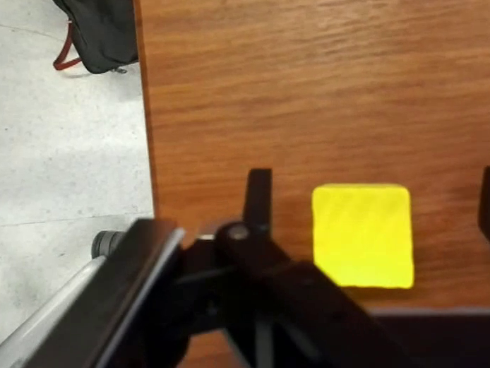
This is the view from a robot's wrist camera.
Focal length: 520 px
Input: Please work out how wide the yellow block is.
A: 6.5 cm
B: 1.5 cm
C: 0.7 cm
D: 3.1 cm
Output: D: 3.1 cm
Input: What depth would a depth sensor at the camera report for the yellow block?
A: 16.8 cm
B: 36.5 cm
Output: A: 16.8 cm
